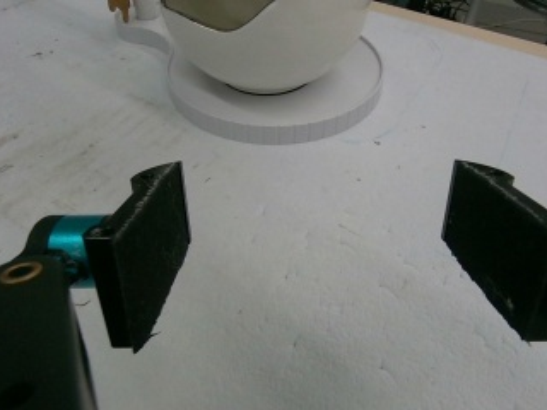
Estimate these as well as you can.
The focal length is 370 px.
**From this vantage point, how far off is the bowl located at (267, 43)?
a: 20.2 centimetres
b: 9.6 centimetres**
a

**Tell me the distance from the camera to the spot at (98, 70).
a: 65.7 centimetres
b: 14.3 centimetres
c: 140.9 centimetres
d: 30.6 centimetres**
d

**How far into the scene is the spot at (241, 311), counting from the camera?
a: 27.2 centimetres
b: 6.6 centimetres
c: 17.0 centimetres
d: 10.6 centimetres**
c

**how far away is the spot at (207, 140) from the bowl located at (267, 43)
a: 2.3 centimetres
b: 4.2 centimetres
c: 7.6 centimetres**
c

